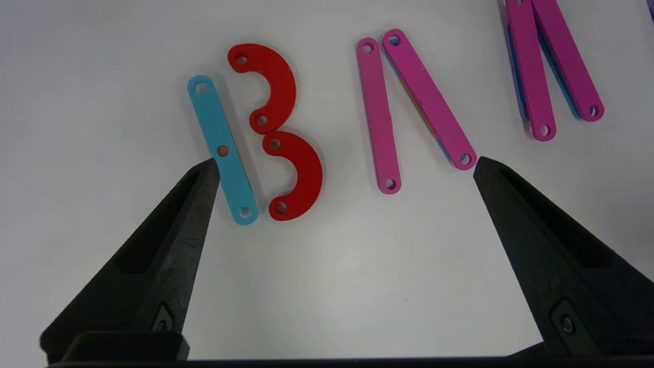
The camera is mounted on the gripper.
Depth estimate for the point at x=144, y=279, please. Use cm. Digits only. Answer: 7.3
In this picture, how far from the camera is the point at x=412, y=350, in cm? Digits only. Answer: 28.0
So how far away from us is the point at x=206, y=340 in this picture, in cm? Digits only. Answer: 26.5
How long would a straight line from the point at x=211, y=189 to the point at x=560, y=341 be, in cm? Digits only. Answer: 10.8
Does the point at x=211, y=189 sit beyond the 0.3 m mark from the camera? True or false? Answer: False
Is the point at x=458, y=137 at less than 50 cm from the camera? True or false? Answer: True
